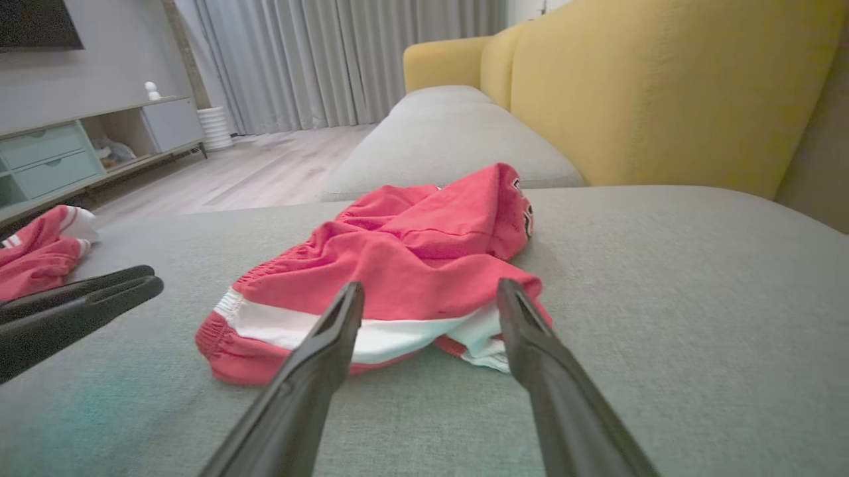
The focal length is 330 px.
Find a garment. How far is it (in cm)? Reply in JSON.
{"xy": [422, 240], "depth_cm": 22.9}
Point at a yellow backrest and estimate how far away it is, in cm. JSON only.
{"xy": [667, 87], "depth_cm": 49.4}
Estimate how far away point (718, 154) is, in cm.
52.3
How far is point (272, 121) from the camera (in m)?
3.587
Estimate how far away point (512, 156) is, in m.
0.688
